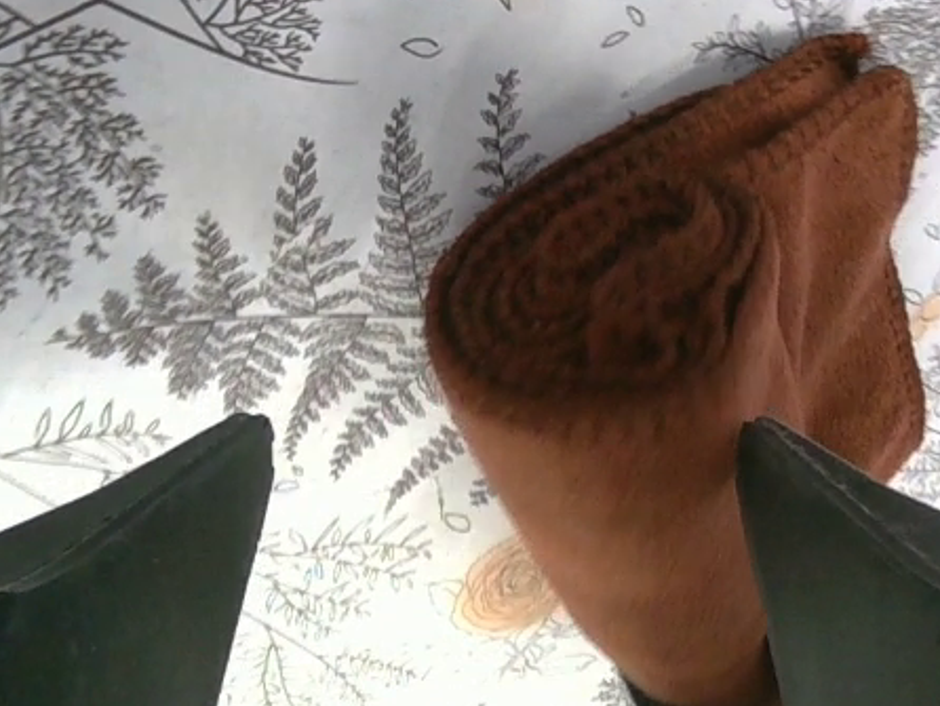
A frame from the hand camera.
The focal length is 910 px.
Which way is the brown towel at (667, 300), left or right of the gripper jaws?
right

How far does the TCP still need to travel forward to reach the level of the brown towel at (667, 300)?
~19 mm

